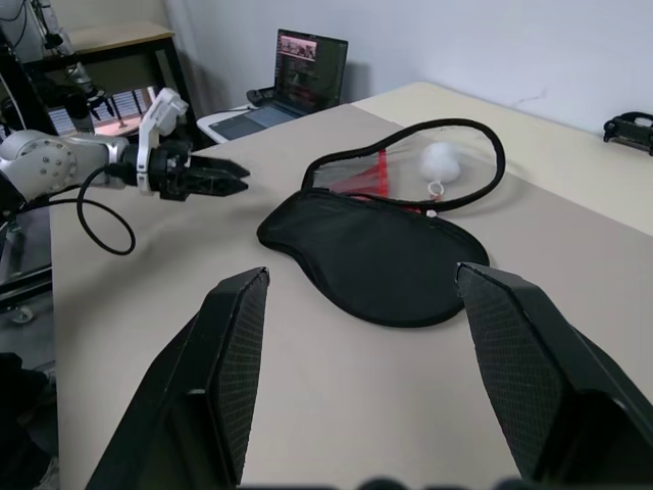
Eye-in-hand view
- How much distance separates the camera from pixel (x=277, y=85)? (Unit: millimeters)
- 1364 mm
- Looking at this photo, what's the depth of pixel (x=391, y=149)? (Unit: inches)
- 26.0 in
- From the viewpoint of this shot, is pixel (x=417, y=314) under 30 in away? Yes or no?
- Yes
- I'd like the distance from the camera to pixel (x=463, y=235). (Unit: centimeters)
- 45.8 cm
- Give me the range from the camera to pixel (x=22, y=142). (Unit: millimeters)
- 391 mm
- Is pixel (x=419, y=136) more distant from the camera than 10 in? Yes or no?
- Yes
